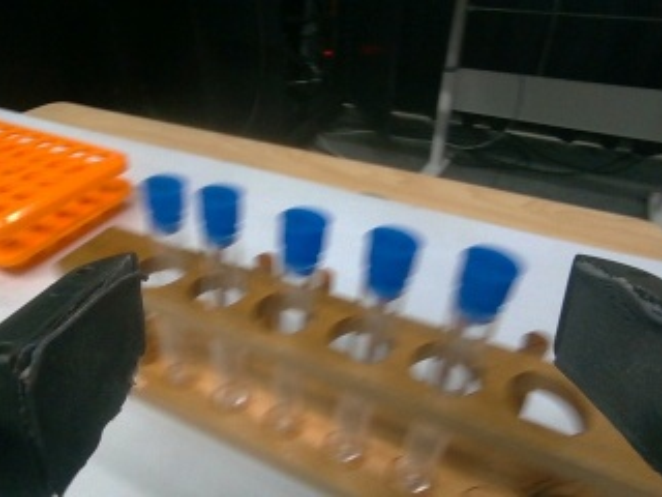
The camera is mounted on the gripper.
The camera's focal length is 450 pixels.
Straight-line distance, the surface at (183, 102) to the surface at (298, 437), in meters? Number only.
1.62

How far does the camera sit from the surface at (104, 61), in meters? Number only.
1.49

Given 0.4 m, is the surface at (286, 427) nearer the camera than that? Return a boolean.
True

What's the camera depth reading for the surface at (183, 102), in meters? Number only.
1.60

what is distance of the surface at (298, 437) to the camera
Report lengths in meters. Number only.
0.20

